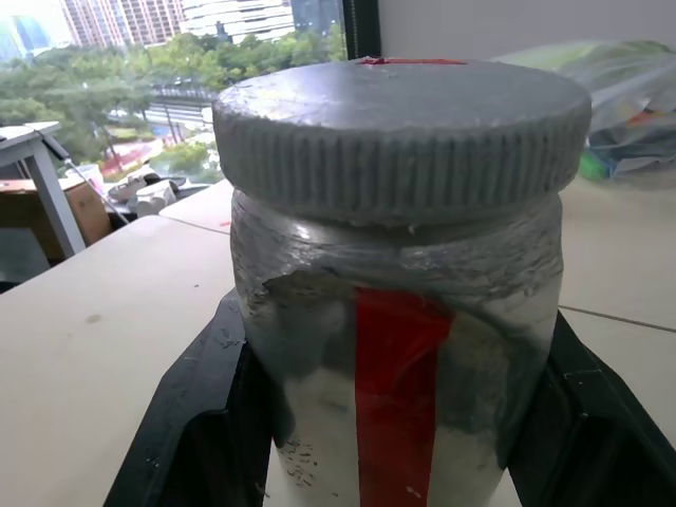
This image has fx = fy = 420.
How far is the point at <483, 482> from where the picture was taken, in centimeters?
Approximately 7.0 centimeters.
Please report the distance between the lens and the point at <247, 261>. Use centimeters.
6.0 centimeters from the camera.
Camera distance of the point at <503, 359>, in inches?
It's about 2.3 inches away.
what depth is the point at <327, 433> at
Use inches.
The point at <327, 433> sits about 2.6 inches away.
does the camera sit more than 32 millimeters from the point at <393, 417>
yes
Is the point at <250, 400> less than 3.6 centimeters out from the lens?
no
